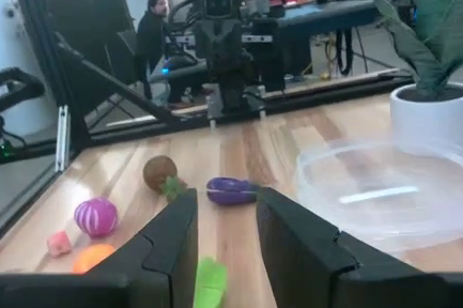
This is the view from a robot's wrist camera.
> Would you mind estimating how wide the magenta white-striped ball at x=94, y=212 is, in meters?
About 0.052 m
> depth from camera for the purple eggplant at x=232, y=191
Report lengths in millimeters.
About 440 mm
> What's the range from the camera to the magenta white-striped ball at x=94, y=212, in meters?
About 0.428 m
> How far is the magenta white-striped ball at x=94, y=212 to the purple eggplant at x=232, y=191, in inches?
About 6.8 in
